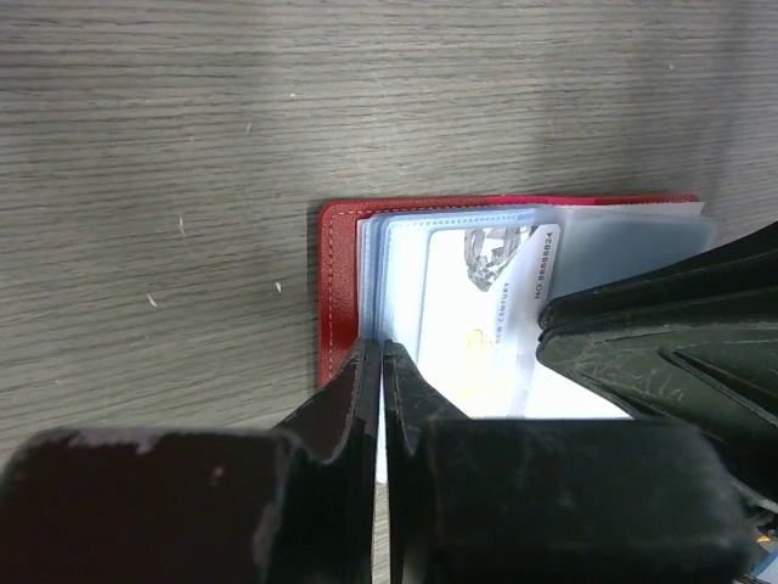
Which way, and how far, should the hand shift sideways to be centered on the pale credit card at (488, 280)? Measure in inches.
1.4 in right
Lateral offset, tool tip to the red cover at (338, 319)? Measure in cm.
1.3 cm left
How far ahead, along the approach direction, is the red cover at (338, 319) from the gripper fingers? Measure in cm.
About 0.8 cm
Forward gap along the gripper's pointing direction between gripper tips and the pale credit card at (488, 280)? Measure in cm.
About 2.4 cm
